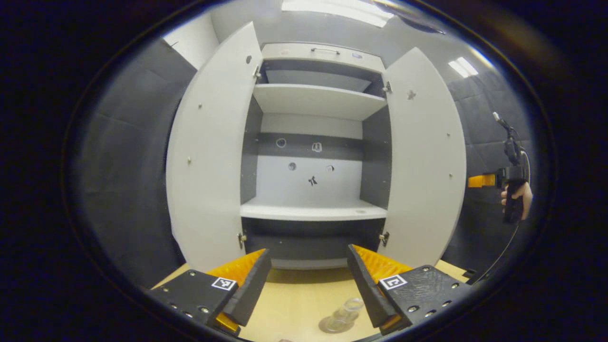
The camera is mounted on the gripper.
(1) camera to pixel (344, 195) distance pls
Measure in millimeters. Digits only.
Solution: 729
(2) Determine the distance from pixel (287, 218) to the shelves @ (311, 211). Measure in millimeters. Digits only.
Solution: 93
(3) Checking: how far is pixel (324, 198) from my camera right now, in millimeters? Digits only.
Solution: 724
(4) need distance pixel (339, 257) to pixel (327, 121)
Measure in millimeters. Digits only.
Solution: 690
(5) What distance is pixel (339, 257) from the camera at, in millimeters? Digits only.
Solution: 473
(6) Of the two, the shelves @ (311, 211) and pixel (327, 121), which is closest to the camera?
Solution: shelves @ (311, 211)
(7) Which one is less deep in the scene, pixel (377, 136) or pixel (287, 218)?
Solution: pixel (287, 218)
